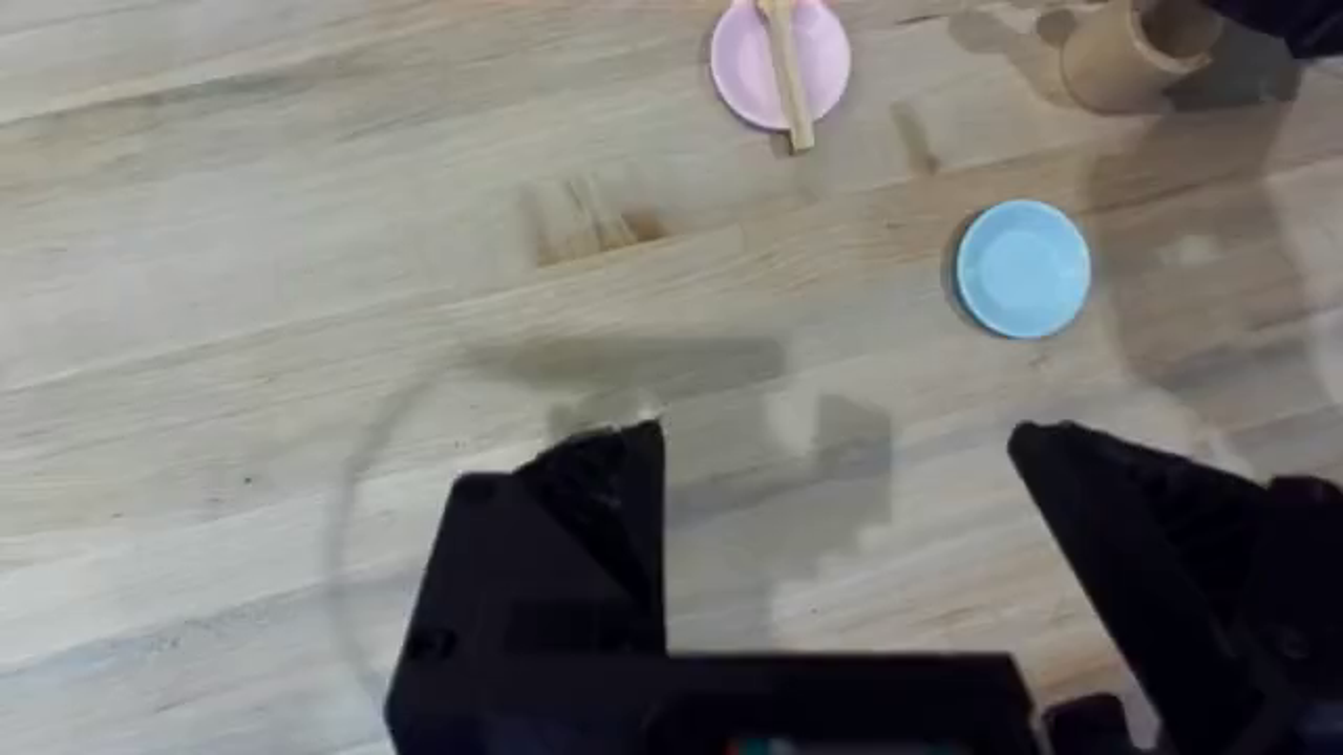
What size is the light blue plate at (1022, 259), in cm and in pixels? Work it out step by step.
Real size ~ 7.9 cm
Edge pixels: (1022, 200), (1022, 338)
Apparent size = 338 - 200 = 138 px
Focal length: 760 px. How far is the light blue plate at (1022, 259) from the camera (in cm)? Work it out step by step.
Depth = focal length * real size / apparent size = 760 * 7.9 / 138 = 43.5 cm
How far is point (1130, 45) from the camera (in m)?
0.401
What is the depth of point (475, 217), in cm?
41.8
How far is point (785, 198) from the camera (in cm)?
43.5
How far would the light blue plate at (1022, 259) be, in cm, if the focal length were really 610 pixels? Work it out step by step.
Depth = focal length * real size / apparent size = 610 * 7.9 / 138 = 34.9 cm
